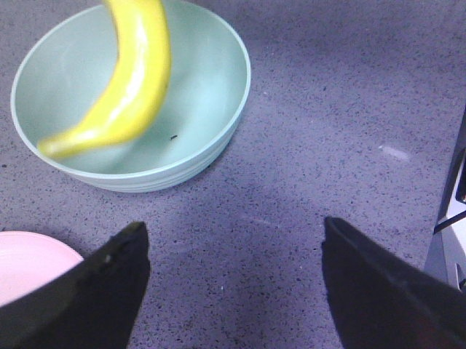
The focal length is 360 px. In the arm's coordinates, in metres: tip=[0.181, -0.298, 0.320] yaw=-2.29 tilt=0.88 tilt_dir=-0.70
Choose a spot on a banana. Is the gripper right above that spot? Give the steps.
Banana: pixel (127, 107)
Where the gripper would land: (227, 326)
Gap right in the image: about -0.073 m
Gap up in the image: about 0.124 m
Image right, in the arm's axes = (cos(yaw), sin(yaw)) = (cos(-2.29), sin(-2.29)) = (-0.659, -0.752)
Image up, in the arm's axes = (-sin(yaw), cos(yaw)) = (0.752, -0.659)
Move = gap right * image right + gap up * image up = -0.073 * (-0.659, -0.752) + 0.124 * (0.752, -0.659) = (0.141, -0.027) m
Goal = tip + move = (0.181, -0.298) + (0.141, -0.027) = (0.322, -0.325) m
Distance to move = sqrt(0.141^2 + (-0.027)^2) = 0.144 m
Lined up (within 0.02 m)? 0.144 >= 0.02, so no
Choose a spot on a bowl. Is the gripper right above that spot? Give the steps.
Bowl: pixel (63, 74)
Where the gripper would land: (227, 326)
Gap right in the image: about -0.159 m
Gap up in the image: about 0.208 m
Image right, in the arm's axes = (cos(yaw), sin(yaw)) = (cos(-2.29), sin(-2.29)) = (-0.659, -0.752)
Image up, in the arm's axes = (-sin(yaw), cos(yaw)) = (0.752, -0.659)
Move = gap right * image right + gap up * image up = -0.159 * (-0.659, -0.752) + 0.208 * (0.752, -0.659) = (0.261, -0.018) m
Goal = tip + move = (0.181, -0.298) + (0.261, -0.018) = (0.442, -0.316) m
Distance to move = sqrt(0.261^2 + (-0.018)^2) = 0.262 m
Lined up (within 0.02 m)? 0.262 >= 0.02, so no
